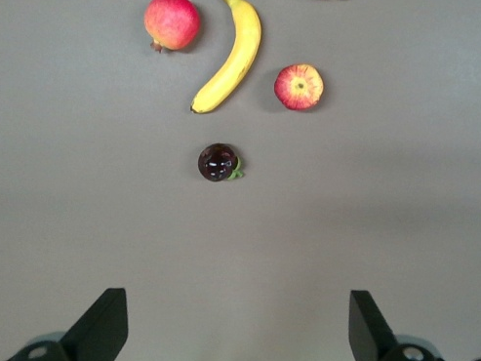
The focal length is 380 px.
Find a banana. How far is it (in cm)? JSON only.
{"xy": [231, 54], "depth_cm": 56.9}
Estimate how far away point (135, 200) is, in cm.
65.5
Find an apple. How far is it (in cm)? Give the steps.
Location: (299, 88)
Edges: (274, 87), (323, 87)
Span in the image = 323 - 274 = 49 px
Physical span ≈ 7.0 cm
Distance from the camera = focal length · physical span / span in the image = 380 · 7.0 / 49 = 54.3 cm
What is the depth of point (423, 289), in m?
0.650
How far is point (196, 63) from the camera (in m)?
0.609
